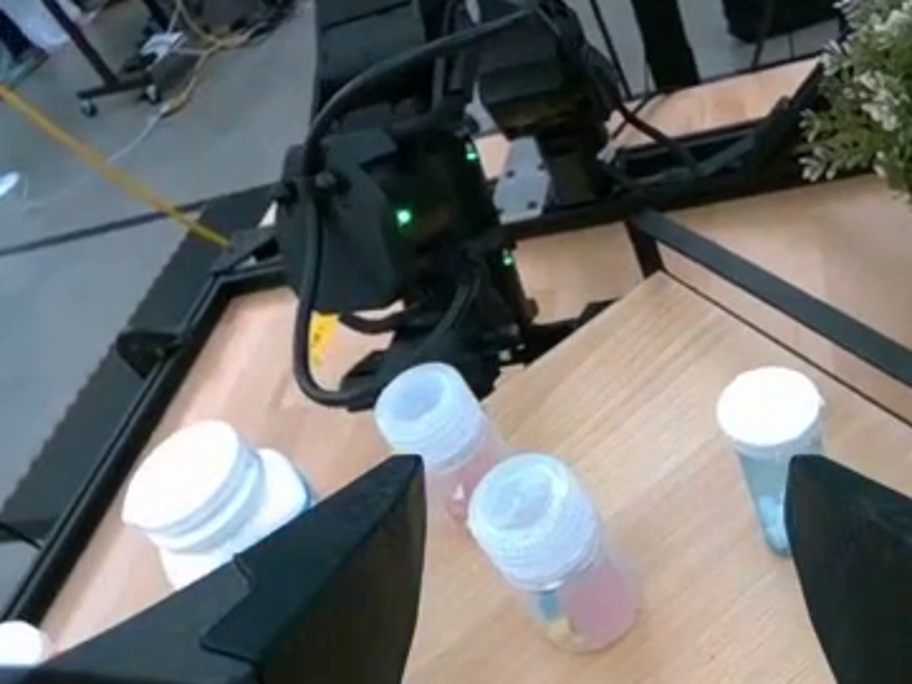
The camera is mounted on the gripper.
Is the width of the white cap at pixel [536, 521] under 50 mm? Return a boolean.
True
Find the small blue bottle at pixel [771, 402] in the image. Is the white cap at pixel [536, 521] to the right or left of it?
Left
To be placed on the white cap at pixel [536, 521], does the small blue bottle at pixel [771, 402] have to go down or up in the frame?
Down
